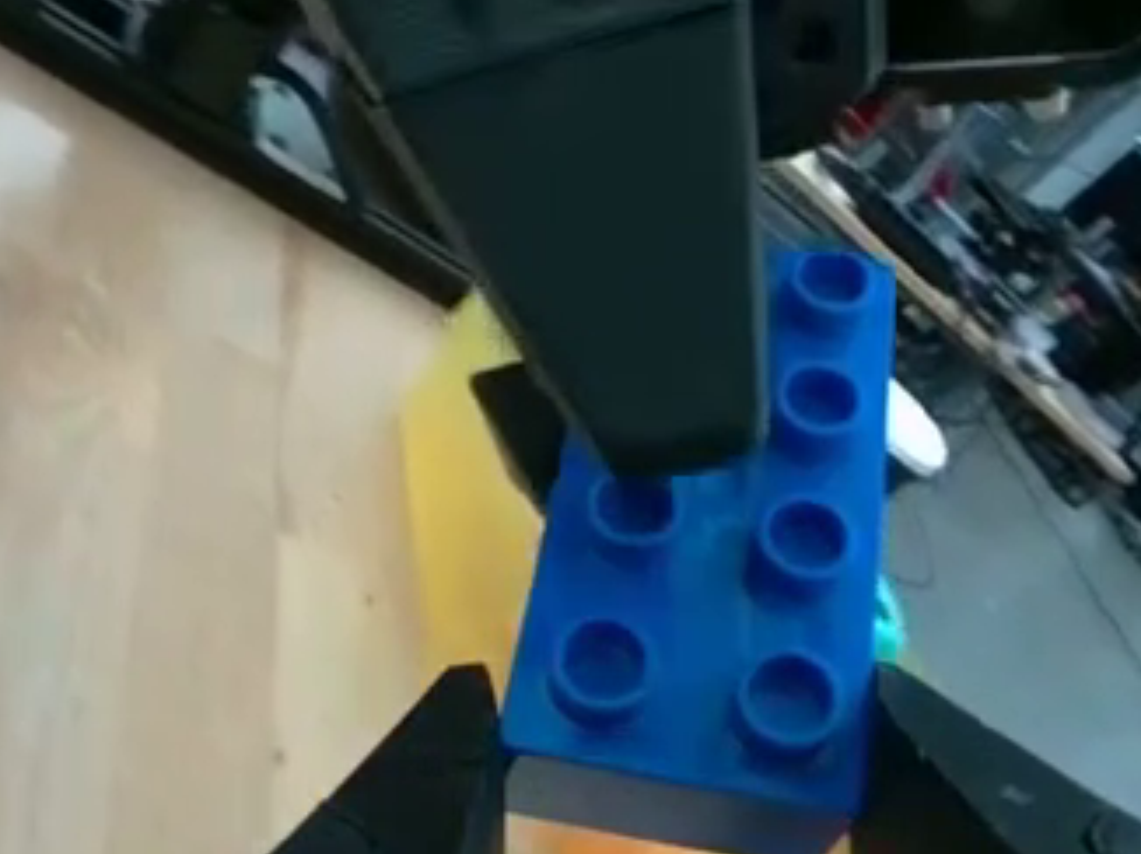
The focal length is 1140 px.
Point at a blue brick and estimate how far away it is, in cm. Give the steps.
Position in the image: (687, 698)
Opposite edges: (546, 532), (877, 565)
Apparent span = sqrt((877 - 546)**2 + (565 - 532)**2) = 333 px
True span ~ 3.1 cm
Distance from the camera = focal length * true span / apparent span = 1140 * 3.1 / 333 = 10.6 cm
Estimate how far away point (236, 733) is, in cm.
32.5
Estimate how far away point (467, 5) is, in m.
0.09
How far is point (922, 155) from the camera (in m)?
3.99
